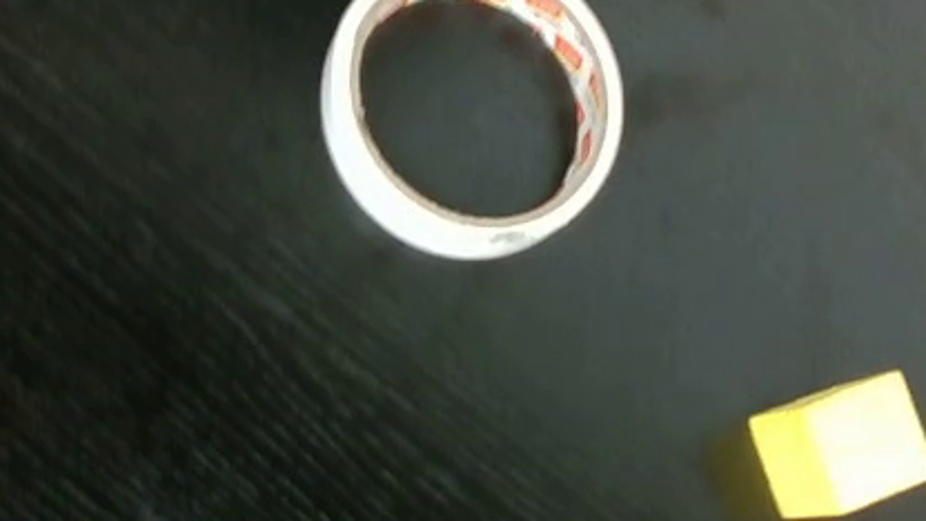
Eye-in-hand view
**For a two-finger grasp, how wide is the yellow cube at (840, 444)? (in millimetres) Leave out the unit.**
51

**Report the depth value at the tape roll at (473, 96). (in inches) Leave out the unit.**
17.0

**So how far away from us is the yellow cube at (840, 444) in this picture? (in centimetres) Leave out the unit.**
41.7

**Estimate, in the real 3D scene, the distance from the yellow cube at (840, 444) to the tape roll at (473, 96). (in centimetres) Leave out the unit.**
15.9

